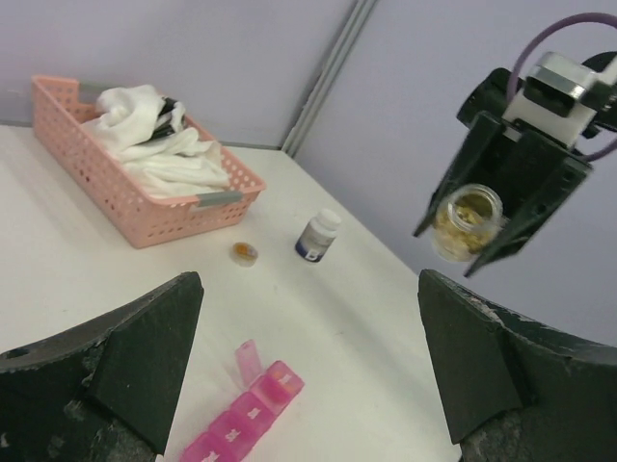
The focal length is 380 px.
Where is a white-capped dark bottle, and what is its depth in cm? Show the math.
Pixel: (317, 235)
Edges: (304, 257), (334, 212)
Size in the image = √((334 − 304)² + (257 − 212)²) = 54 px
Physical size ≈ 8.8 cm
Depth = focal length × physical size / size in the image = 380 × 8.8 / 54 = 61.9 cm
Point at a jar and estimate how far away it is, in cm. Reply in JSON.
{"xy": [469, 222], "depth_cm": 31.4}
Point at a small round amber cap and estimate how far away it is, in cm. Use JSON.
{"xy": [244, 252], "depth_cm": 54.2}
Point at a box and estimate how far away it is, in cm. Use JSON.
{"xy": [246, 419], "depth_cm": 33.5}
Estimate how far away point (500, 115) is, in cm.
38.6
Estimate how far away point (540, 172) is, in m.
0.32
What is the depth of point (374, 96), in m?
0.87
